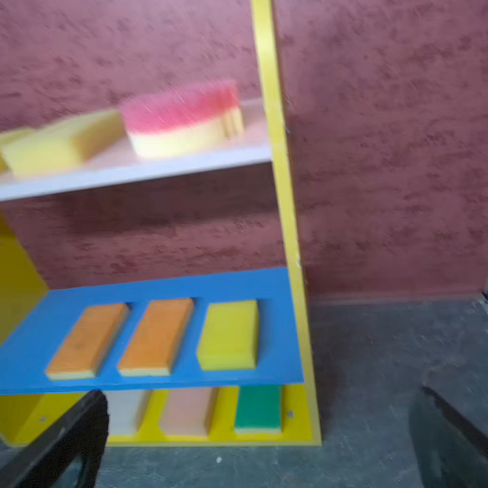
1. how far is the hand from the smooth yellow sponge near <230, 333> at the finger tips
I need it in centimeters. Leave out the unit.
30.8
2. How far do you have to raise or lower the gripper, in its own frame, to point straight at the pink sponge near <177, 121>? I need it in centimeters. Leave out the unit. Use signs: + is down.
-4.6
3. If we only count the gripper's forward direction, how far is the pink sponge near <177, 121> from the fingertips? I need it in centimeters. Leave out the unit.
19.8
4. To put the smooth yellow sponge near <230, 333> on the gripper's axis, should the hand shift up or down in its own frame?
down
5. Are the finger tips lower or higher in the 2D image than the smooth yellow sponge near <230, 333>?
lower
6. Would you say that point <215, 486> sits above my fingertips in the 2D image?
no
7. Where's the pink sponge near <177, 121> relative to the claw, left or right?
left
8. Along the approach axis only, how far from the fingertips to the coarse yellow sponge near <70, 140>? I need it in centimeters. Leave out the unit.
21.4
